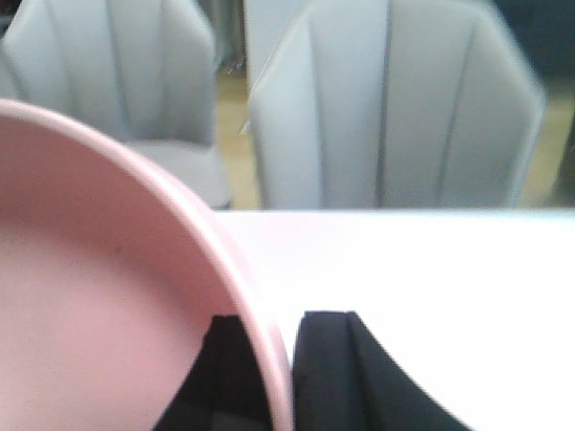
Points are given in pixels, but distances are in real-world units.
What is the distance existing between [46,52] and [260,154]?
0.703 meters

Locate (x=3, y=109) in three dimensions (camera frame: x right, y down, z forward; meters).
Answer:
(-0.064, -0.024, 0.116)

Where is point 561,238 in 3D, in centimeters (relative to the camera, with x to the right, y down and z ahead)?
(26.9, 2.3, 51.9)

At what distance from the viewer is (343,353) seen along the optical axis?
0.098 meters

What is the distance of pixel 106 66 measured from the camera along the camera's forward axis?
134.9cm

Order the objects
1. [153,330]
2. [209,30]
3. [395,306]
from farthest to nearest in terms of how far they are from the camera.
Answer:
[209,30]
[395,306]
[153,330]

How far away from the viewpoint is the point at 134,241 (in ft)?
0.473

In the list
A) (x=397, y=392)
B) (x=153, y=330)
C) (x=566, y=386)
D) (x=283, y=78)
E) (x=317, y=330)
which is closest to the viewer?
(x=397, y=392)

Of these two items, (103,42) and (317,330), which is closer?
(317,330)

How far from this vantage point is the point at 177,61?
130.9cm

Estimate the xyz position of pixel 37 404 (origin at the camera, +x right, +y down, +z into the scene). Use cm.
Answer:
(-7.3, 5.5, 15.1)

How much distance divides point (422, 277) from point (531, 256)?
0.112 m

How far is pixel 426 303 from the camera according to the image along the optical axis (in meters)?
0.439

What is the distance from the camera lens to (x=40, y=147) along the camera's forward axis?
125mm

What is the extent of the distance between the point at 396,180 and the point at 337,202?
12.2cm

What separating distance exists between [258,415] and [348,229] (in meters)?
0.459

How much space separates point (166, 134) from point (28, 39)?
40.4cm

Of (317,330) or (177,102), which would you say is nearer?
(317,330)

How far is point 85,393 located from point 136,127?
1.375m

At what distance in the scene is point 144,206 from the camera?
0.438 ft

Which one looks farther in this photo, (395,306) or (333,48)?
(333,48)

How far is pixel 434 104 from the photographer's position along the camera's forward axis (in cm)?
93.8

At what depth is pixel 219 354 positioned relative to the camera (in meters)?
0.096
